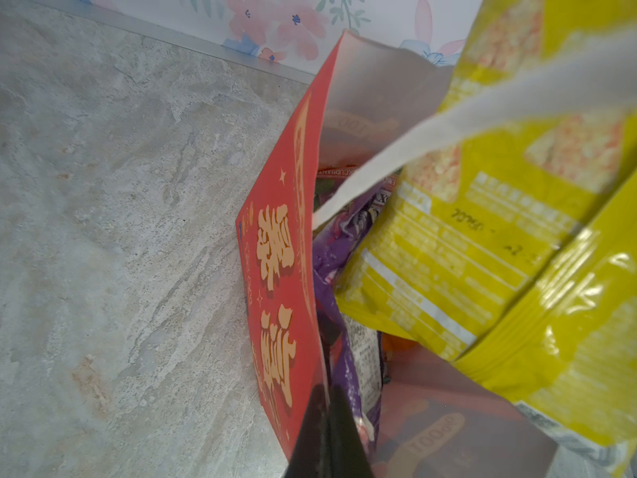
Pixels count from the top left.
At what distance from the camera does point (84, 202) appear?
It's roughly 30.0 cm from the lens.
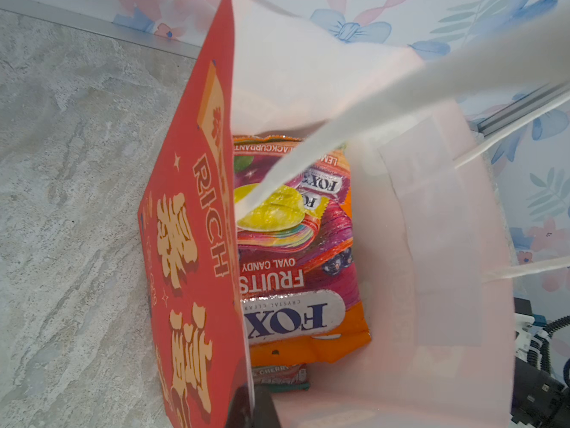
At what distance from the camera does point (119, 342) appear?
It's roughly 27.4 cm from the lens.
